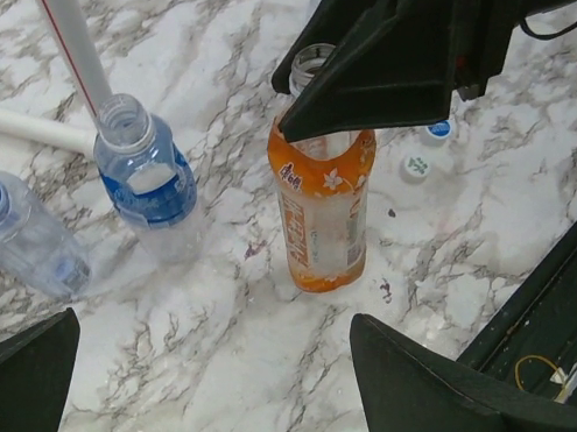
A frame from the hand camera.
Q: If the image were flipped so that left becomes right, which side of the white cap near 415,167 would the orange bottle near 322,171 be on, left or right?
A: right
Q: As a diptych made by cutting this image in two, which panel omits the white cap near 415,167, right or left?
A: left
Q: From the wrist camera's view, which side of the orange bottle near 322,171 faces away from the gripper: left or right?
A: right
